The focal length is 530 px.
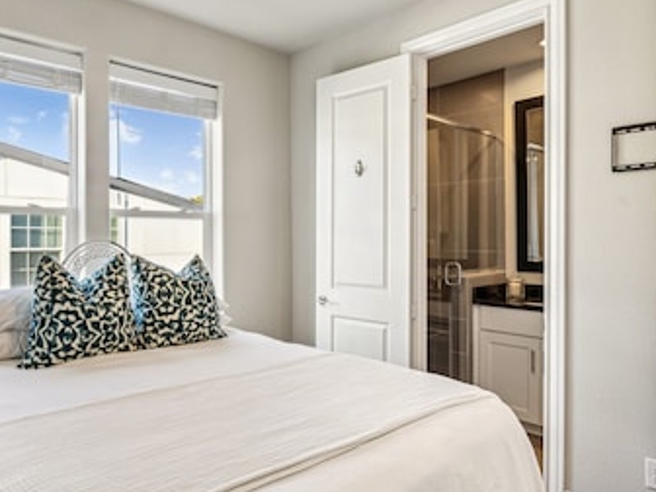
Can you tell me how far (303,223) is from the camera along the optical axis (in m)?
3.70

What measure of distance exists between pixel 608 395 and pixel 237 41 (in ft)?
9.42

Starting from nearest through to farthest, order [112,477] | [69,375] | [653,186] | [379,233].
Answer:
[112,477]
[69,375]
[653,186]
[379,233]

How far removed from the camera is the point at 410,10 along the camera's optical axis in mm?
3050

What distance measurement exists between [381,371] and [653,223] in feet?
4.15

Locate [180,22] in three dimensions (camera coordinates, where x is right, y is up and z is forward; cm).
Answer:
(-91, 136, 311)

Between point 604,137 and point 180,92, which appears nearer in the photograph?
point 604,137

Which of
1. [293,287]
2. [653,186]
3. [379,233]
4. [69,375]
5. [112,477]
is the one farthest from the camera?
[293,287]

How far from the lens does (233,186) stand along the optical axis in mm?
3429

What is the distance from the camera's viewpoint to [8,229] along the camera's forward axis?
250 cm

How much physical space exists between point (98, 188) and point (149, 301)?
0.81m

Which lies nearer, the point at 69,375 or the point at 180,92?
the point at 69,375

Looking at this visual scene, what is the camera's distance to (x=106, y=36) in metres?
2.76

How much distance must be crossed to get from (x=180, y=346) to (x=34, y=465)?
49.9 inches

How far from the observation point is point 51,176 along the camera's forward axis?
2.65 m

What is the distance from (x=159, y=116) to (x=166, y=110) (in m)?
0.06

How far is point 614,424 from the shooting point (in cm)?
237

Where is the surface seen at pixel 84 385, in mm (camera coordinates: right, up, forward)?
(-819, -465, 1703)

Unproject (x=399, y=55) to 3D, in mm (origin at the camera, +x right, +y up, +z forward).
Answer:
(392, 1102, 3094)

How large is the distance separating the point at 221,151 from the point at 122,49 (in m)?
0.85

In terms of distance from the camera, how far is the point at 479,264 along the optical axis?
422 centimetres

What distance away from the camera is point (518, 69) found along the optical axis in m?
4.12

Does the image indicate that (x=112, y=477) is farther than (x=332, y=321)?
No
